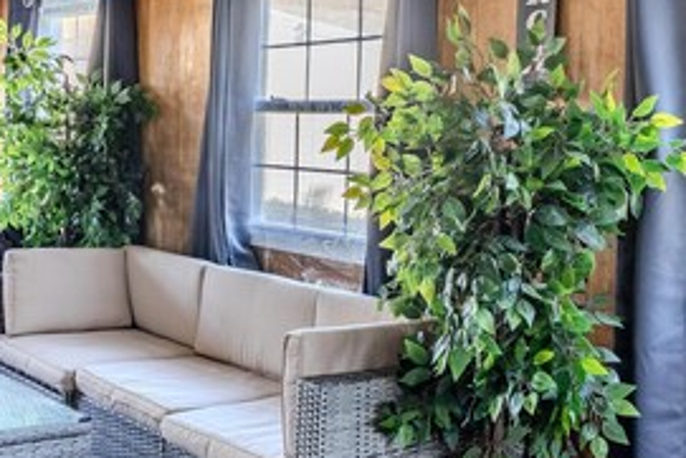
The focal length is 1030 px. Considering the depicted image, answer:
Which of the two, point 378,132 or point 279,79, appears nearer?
point 378,132

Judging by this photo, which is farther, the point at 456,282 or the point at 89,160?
the point at 89,160

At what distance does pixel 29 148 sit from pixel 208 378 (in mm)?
1748

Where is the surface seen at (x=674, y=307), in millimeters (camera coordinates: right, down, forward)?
(870, 205, 2878)

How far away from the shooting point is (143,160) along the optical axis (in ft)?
16.6

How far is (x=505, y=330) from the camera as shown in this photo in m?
2.76

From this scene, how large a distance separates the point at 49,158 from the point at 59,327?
0.88 metres

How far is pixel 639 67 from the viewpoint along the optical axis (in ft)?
9.58

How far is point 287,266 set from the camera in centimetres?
433

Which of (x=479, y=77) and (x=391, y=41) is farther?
(x=391, y=41)

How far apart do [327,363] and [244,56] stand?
6.32 feet

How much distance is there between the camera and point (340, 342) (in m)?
2.86

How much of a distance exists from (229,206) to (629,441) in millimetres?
2076

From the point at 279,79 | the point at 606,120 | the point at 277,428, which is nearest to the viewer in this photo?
the point at 606,120

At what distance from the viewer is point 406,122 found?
110 inches

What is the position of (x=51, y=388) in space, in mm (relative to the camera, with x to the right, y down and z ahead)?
(-1094, 600, 3802)

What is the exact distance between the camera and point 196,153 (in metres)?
4.80

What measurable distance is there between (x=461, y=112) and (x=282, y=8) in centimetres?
185

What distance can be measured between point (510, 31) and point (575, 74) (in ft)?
0.98

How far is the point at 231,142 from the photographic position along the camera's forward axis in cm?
439

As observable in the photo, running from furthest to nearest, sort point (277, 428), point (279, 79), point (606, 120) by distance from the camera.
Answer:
point (279, 79) → point (277, 428) → point (606, 120)

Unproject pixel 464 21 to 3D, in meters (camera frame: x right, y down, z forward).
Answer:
(0.37, -0.64, 3.23)

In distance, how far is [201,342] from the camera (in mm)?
4148
